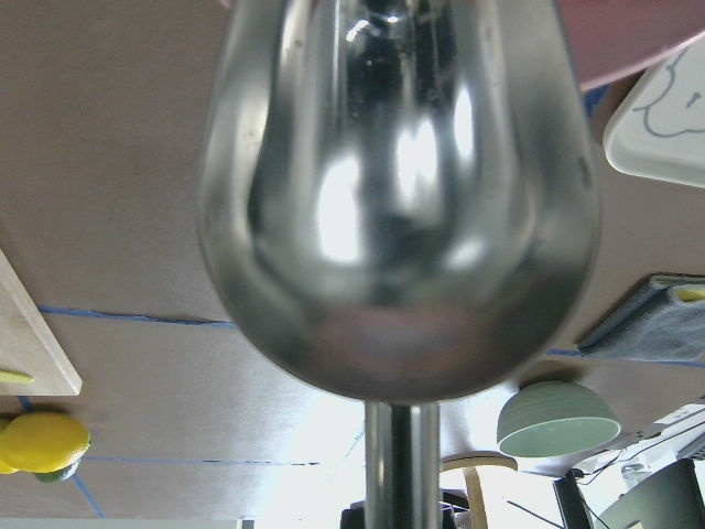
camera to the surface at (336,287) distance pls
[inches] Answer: around 3.8 inches
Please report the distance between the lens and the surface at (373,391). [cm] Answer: around 9.2 centimeters
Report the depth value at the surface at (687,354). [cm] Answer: around 50.9 centimeters
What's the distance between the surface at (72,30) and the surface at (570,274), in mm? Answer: around 249 millimeters
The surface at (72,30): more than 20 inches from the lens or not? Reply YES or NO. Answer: NO
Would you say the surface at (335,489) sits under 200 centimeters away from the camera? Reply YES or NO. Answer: YES
